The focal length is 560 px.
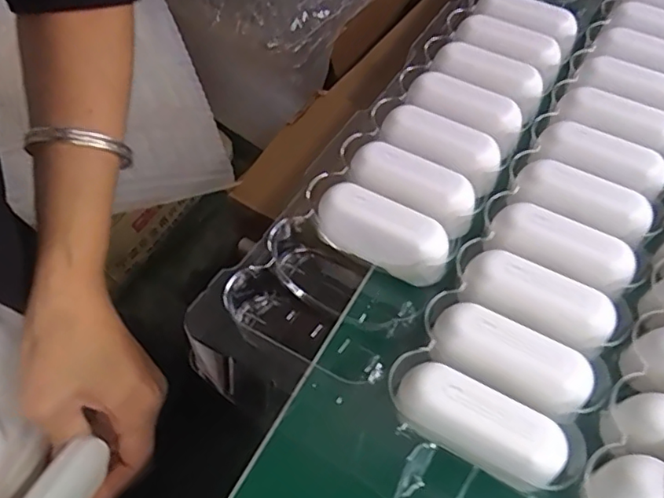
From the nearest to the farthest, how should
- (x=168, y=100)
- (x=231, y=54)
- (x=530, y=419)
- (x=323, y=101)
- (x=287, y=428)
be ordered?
(x=530, y=419)
(x=287, y=428)
(x=168, y=100)
(x=323, y=101)
(x=231, y=54)

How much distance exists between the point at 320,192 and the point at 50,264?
0.159m

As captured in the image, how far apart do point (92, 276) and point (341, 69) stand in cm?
81.1

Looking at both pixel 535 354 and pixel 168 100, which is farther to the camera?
pixel 168 100

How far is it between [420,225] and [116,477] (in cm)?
23.6

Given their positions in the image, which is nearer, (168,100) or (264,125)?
(168,100)

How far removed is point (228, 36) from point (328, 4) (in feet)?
0.581

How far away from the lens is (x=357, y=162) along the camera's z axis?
0.891 ft

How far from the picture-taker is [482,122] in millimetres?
282

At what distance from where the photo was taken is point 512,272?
230 mm

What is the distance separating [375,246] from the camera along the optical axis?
0.252m

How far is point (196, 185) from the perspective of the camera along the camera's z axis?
27.24 inches

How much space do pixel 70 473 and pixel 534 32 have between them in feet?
1.161

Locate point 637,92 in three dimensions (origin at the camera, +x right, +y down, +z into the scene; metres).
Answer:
(0.161, -0.082, 0.293)

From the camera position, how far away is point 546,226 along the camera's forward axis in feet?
0.797

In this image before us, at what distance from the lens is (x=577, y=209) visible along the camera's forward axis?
0.248 meters

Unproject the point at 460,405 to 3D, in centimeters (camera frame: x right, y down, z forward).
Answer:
(4.6, 5.7, 19.7)

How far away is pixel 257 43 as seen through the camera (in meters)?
0.867

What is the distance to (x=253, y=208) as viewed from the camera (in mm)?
713

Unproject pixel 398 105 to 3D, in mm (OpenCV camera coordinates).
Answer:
(35, -74, 292)

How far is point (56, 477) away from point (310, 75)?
2.440 ft

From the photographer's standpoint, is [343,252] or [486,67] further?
[486,67]

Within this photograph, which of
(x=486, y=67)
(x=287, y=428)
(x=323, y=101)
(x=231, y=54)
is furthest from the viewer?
(x=231, y=54)
